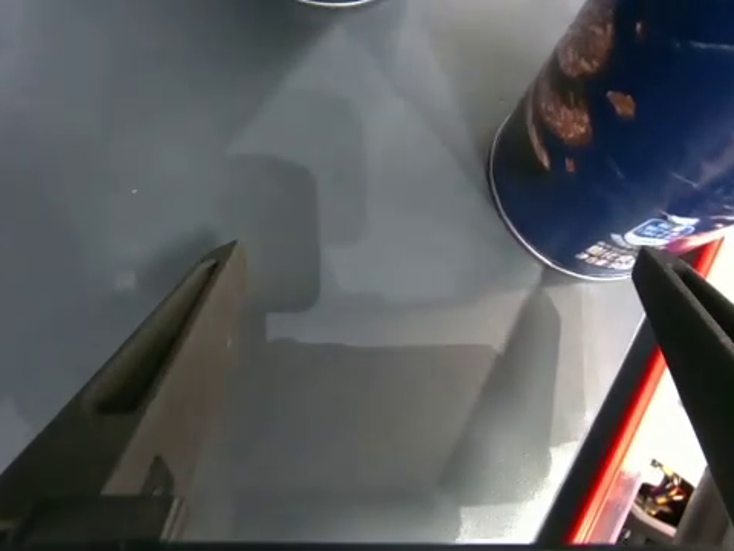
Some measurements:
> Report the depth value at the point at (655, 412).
14.3cm
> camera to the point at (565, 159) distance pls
11.3cm
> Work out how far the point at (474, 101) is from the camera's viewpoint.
16.1cm
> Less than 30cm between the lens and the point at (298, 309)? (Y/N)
Y
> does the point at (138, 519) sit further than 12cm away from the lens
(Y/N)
N
